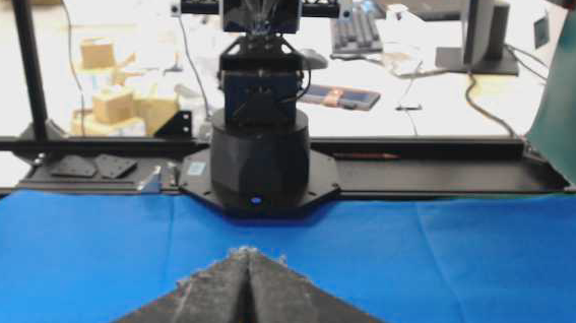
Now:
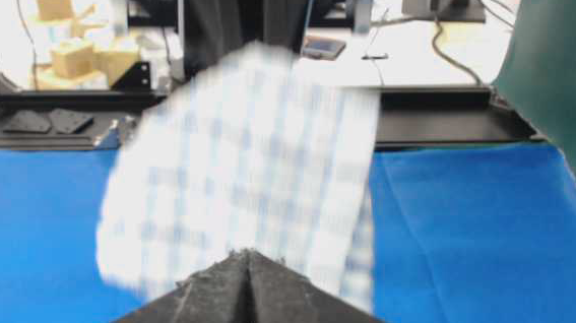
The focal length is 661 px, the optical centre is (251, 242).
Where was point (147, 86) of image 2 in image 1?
[188, 134]
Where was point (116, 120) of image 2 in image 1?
[159, 166]
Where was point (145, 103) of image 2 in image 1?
[186, 150]
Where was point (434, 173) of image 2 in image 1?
[467, 222]
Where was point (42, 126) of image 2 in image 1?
[87, 170]
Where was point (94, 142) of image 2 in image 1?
[138, 187]
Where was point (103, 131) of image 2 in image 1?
[146, 176]
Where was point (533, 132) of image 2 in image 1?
[567, 184]
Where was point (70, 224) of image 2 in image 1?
[113, 265]
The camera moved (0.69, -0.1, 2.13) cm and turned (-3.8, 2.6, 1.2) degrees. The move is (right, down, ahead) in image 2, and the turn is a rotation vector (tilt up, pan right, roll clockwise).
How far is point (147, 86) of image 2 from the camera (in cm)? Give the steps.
Same point in image 1: (188, 134)
Lens distortion: small
With the camera's turn undone = (188, 134) rotated by (3.8, -2.6, -1.2) degrees = (154, 89)
Parallax in x = 154 - 147 = 7 px, too small to triangulate
Depth by eye ≈ 97.7 cm
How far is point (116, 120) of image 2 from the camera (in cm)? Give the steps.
Same point in image 1: (159, 166)
Lens distortion: small
With the camera's turn undone = (159, 166) rotated by (3.8, -2.6, -1.2) degrees = (125, 123)
Parallax in x = 125 - 116 = 9 px, too small to triangulate
Depth by eye ≈ 89.1 cm
